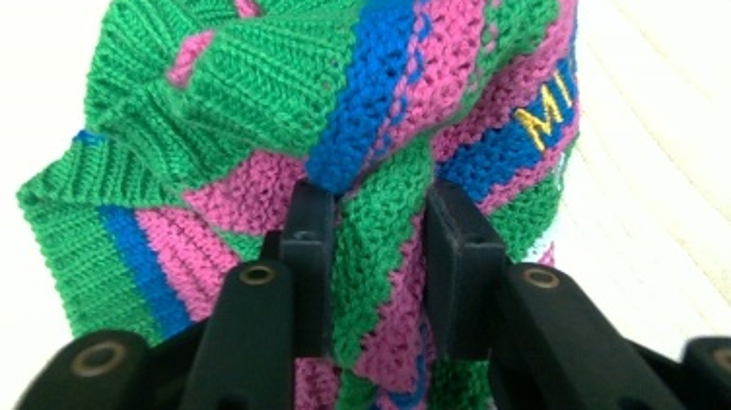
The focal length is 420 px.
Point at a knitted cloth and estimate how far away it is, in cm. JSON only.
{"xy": [356, 67], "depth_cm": 7.6}
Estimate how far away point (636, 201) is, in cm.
11.6
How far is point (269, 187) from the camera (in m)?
0.096
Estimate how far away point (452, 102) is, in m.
0.075
